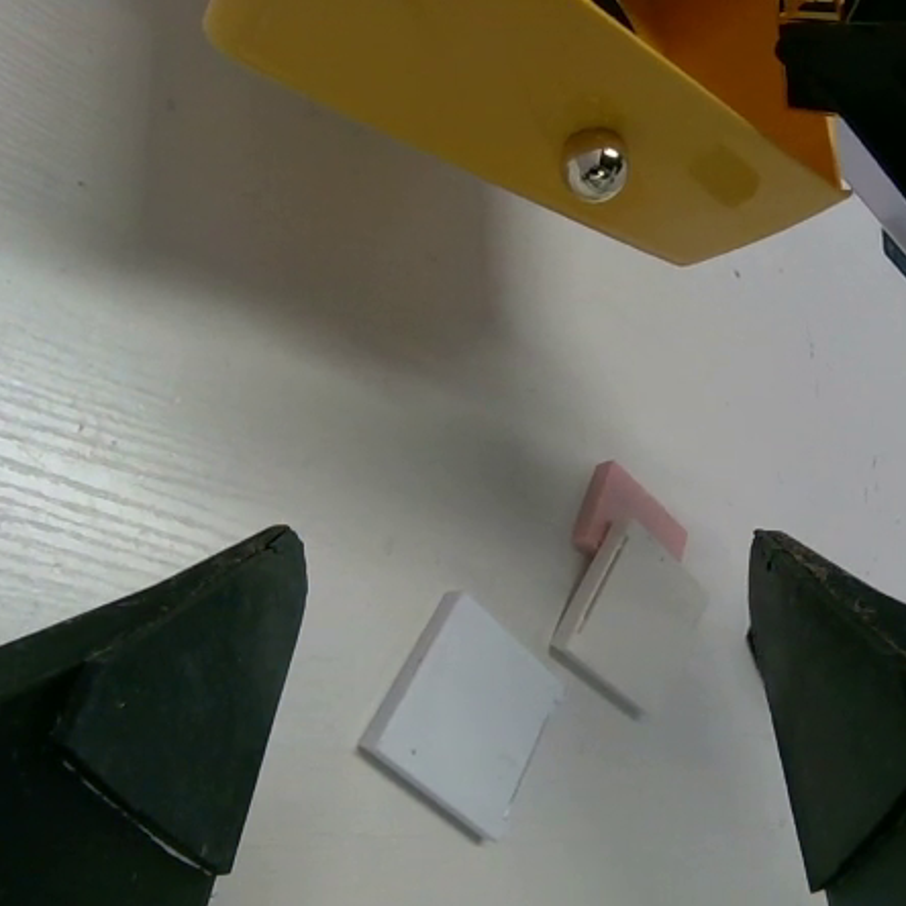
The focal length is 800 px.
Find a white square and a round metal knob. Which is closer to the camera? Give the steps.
White square: pixel (460, 719), depth ≈ 32.9 cm
Round metal knob: pixel (596, 168), depth ≈ 25.2 cm
Depths: 25.2 < 32.9
Answer: round metal knob
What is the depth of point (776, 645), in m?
0.13
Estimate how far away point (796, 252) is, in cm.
67.8
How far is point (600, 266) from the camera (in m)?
0.48
